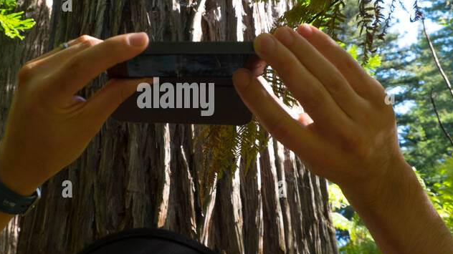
distance the surface at <355, 174> and the smartphone seen at <186, 82>
Use a full sentence.
The surface at <355, 174> and the smartphone seen at <186, 82> are 16.0cm apart.
How much distance lies between the surface at <397, 212> and the surface at <13, 202>, point to point? Use a full sentence.
The Euclidean distance from the surface at <397, 212> to the surface at <13, 202> measures 29.8cm.
Is the smartphone at less than 100cm from the camera?
yes
Would you say the surface at <13, 202> sits under 23cm away from the camera?
no
How far is the surface at <397, 212> from where the picture was taken? Use a full sentence.
The camera depth at the surface at <397, 212> is 46.4cm.
